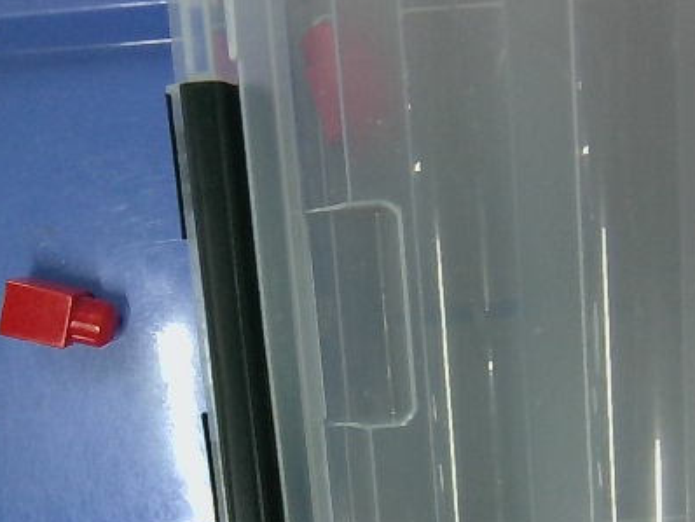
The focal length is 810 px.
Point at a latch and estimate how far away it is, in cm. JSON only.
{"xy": [241, 320], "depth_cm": 29.8}
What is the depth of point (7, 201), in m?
0.45
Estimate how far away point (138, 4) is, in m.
0.41
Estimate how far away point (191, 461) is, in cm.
48.1
